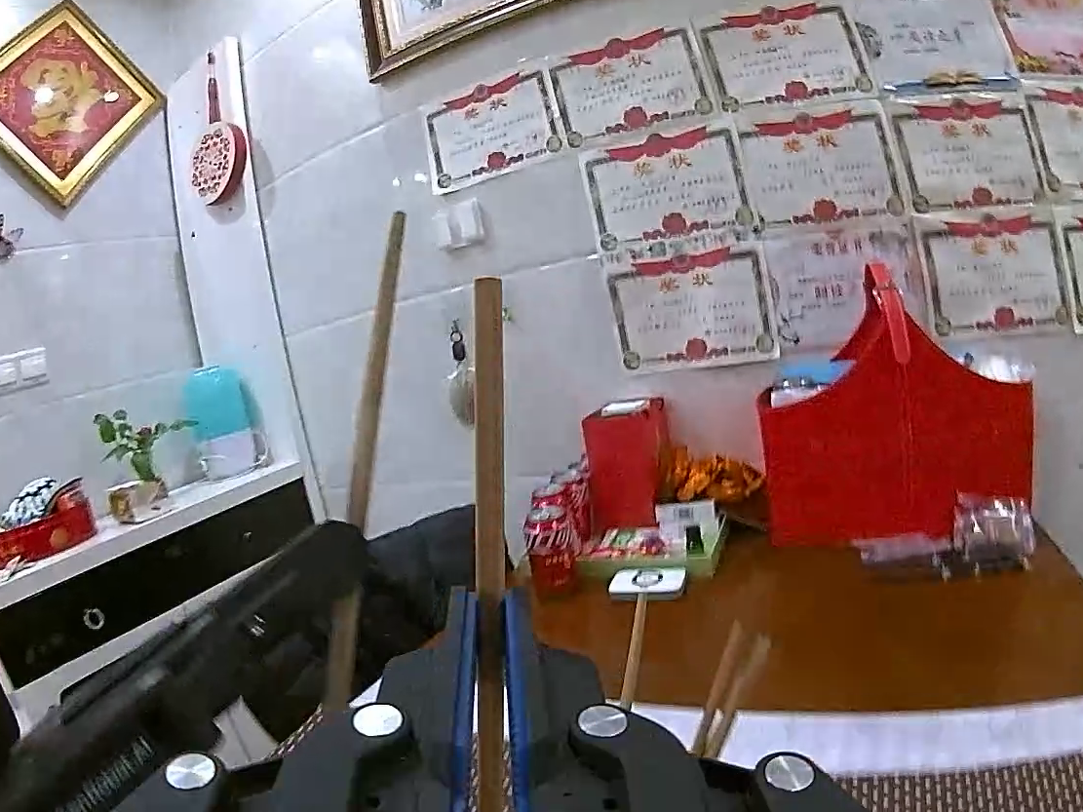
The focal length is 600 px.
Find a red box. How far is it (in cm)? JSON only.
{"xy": [624, 436], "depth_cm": 91.9}
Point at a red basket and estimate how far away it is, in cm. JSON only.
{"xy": [873, 457], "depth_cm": 67.3}
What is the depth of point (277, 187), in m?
1.31
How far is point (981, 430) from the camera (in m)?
0.58
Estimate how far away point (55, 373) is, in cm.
118.2
